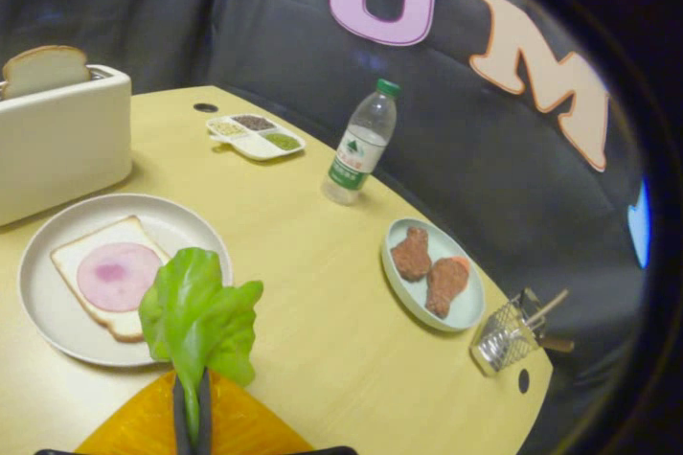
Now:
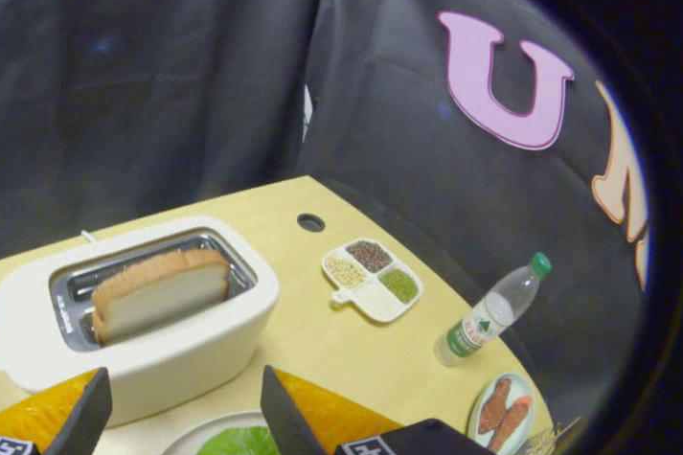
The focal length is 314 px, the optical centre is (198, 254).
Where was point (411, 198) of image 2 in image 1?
[303, 96]
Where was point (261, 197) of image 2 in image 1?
[165, 96]
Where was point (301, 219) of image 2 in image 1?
[197, 106]
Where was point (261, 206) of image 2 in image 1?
[164, 100]
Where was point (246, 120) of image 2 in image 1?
[157, 48]
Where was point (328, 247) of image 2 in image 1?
[215, 117]
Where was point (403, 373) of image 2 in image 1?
[286, 198]
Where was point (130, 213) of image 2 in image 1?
hidden
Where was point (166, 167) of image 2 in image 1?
hidden
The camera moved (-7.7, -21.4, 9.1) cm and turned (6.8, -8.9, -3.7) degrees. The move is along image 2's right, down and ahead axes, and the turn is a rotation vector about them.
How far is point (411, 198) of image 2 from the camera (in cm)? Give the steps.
Same point in image 1: (303, 96)
Lens distortion: too large to triangulate
Depth by eye ≈ 57.2 cm
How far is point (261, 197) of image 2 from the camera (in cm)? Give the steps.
Same point in image 1: (165, 96)
Lens distortion: too large to triangulate
Depth by eye ≈ 62.5 cm
